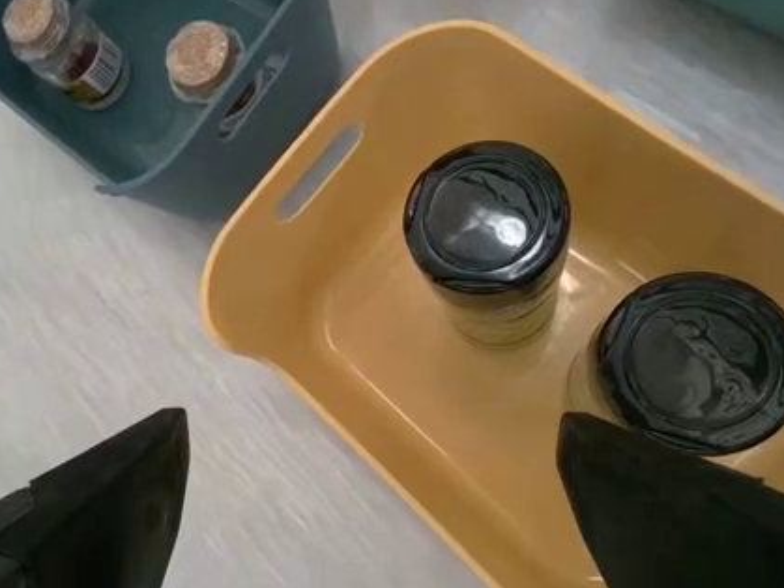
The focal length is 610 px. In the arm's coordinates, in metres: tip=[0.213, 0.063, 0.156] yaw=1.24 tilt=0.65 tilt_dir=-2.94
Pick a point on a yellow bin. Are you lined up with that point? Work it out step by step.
Yellow bin: at (444, 405)
Where the gripper would land if lowered vertically: (477, 442)
Offset right in the image ≈ -0.013 m
Offset up in the image ≈ 0.016 m
Image right, in the arm's axes = (cos(yaw), sin(yaw)) = (cos(1.24), sin(1.24)) = (0.325, 0.946)
Image up, in the arm's axes = (-sin(yaw), cos(yaw)) = (-0.946, 0.325)
Move = offset right · image right + offset up · image up = -0.013 · (0.325, 0.946) + 0.016 · (-0.946, 0.325) = (-0.019, -0.007) m
Goal = tip + move = (0.213, 0.063) + (-0.019, -0.007) = (0.194, 0.056) m
Distance to move = √((-0.019)² + (-0.007)²) = 0.02025 m
Lined up (within 0.02 m)? 0.02025 ≥ 0.02, so no
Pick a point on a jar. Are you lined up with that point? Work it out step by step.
Jar: at (489, 205)
Where the gripper would land if lowered vertically: (477, 442)
Offset right in the image ≈ 0.018 m
Offset up in the image ≈ 0.061 m
Image right, in the arm's axes = (cos(yaw), sin(yaw)) = (cos(1.24), sin(1.24)) = (0.325, 0.946)
Image up, in the arm's axes = (-sin(yaw), cos(yaw)) = (-0.946, 0.325)
Move = offset right · image right + offset up · image up = 0.018 · (0.325, 0.946) + 0.061 · (-0.946, 0.325) = (-0.052, 0.037) m
Goal = tip + move = (0.213, 0.063) + (-0.052, 0.037) = (0.161, 0.100) m
Distance to move = √((-0.052)² + 0.037²) = 0.064 m
Lined up (within 0.02 m)? 0.064 ≥ 0.02, so no
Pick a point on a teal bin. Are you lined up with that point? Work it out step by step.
Teal bin: at (182, 156)
Where the gripper would land if lowered vertically: (477, 442)
Offset right in the image ≈ -0.099 m
Offset up in the image ≈ 0.109 m
Image right, in the arm's axes = (cos(yaw), sin(yaw)) = (cos(1.24), sin(1.24)) = (0.325, 0.946)
Image up, in the arm's axes = (-sin(yaw), cos(yaw)) = (-0.946, 0.325)
Move = offset right · image right + offset up · image up = -0.099 · (0.325, 0.946) + 0.109 · (-0.946, 0.325) = (-0.135, -0.058) m
Goal = tip + move = (0.213, 0.063) + (-0.135, -0.058) = (0.078, 0.005) m
Distance to move = √((-0.135)² + (-0.058)²) = 0.147 m
Lined up (within 0.02 m)? 0.147 ≥ 0.02, so no
